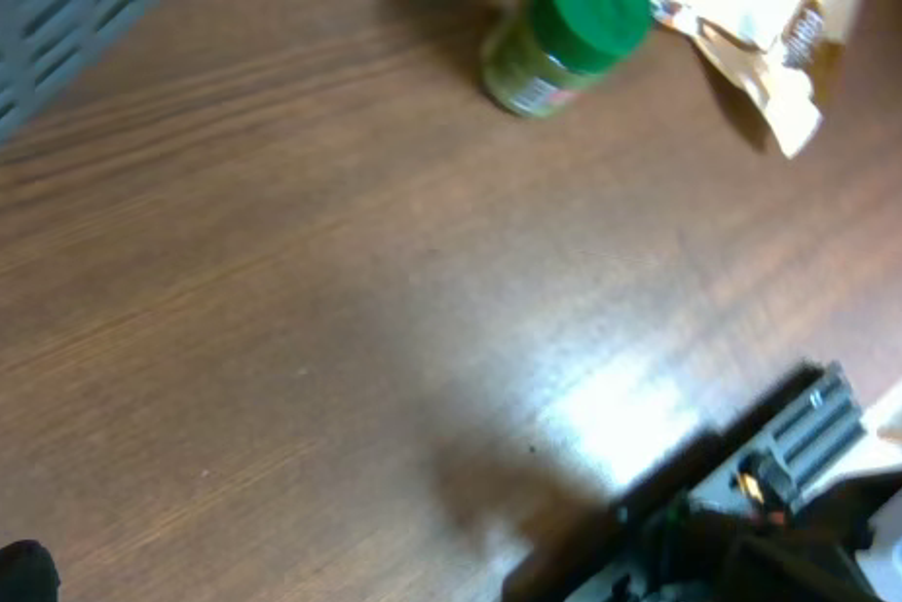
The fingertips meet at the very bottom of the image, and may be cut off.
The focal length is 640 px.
1. sideways offset the green-lidded jar vs gripper
[inches] Use a full sentence.
The sideways correction needed to align the end effector with the green-lidded jar is 3.1 inches to the right.
2. From the camera's perspective on the wrist, up or down to point at the green-lidded jar? Use a full sentence.
To point right at the green-lidded jar, the image-frame shift for the gripper is up.
